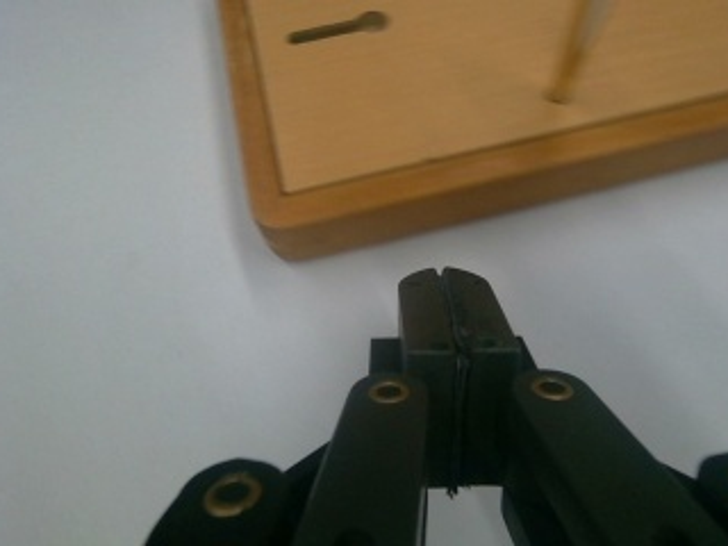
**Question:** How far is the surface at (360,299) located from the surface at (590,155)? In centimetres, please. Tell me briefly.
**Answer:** The actual distance between the surface at (360,299) and the surface at (590,155) is close to 7.0cm.

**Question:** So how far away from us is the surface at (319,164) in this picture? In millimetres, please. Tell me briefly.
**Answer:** Measured from the camera, the surface at (319,164) is 126mm away.

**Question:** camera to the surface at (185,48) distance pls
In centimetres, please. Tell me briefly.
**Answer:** The surface at (185,48) has a depth from the camera of 17.3cm.

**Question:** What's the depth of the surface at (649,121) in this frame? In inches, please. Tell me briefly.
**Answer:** The surface at (649,121) lies at roughly 4.9in from the camera.

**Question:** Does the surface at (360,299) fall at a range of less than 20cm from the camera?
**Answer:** Yes

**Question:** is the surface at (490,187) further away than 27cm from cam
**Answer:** No

